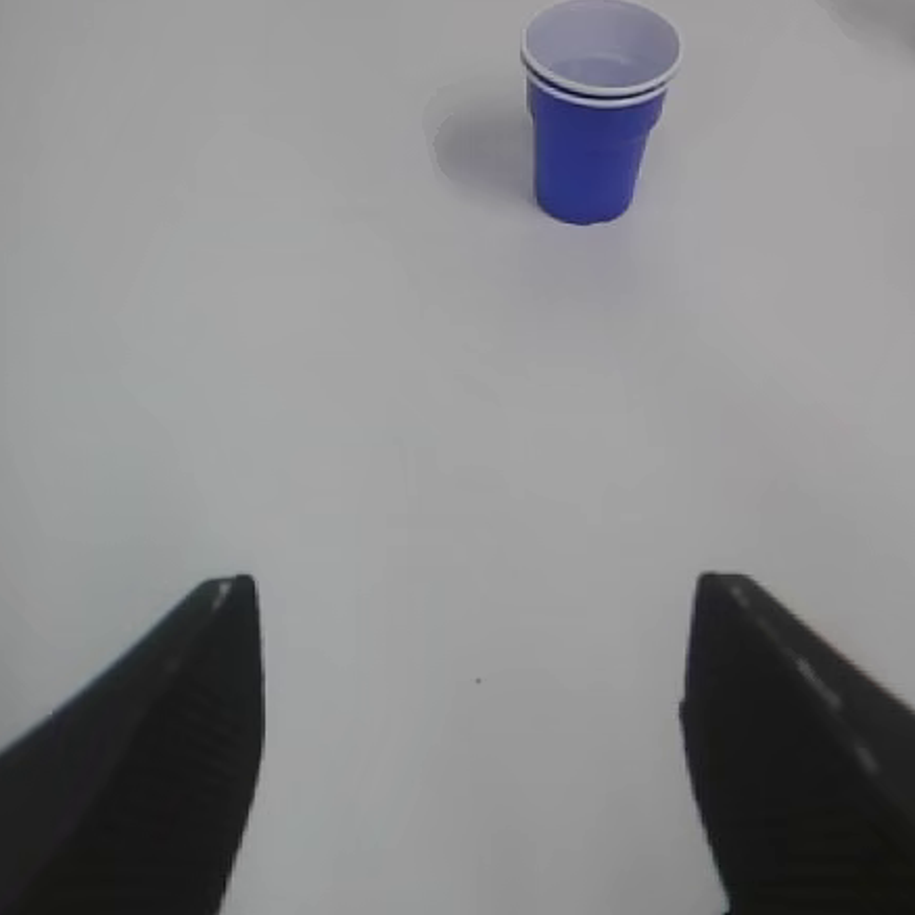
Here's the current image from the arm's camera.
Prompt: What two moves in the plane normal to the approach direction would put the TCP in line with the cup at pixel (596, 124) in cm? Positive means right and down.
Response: +5.7, -1.6

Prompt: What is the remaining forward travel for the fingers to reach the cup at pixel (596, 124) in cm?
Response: 35.4

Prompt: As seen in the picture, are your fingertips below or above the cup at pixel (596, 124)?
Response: below

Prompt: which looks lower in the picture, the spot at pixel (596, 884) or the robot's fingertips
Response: the spot at pixel (596, 884)

